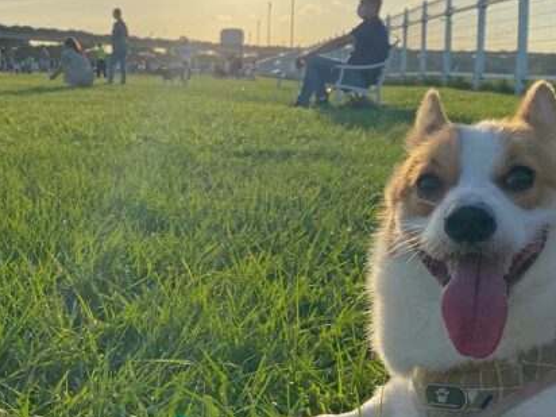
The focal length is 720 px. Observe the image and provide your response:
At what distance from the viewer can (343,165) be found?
21.3 ft

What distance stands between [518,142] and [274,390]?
1163 mm

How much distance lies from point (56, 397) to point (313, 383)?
882mm

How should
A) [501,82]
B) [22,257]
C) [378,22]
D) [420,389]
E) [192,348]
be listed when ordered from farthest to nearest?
[501,82] > [378,22] > [22,257] > [192,348] > [420,389]

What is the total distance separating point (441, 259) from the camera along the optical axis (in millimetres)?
2113

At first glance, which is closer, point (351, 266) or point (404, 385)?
point (404, 385)

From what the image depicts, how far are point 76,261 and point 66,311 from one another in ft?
1.71

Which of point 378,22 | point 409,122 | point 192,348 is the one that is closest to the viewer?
point 192,348

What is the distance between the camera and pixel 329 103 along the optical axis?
15.5m

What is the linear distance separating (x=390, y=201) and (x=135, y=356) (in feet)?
3.52

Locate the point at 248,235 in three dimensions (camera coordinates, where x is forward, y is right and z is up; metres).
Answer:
(4.13, -0.17, -0.15)

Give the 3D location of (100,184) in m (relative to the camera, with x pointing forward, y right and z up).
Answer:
(5.39, -1.35, 0.18)

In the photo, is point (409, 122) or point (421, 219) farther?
point (409, 122)

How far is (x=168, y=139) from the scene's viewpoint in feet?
27.2

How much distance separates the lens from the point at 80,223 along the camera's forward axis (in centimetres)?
419

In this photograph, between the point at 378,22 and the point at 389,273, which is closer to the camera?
the point at 389,273

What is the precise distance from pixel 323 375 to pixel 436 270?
732 millimetres

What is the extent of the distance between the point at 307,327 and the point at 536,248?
1.17 m

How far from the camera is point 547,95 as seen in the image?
2.57 m

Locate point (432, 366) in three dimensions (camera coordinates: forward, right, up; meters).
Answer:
(2.14, 0.44, -0.46)

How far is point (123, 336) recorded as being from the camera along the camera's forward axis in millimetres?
2792

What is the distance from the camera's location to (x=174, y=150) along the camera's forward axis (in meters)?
7.41

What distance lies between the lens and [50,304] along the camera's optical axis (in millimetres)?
2949
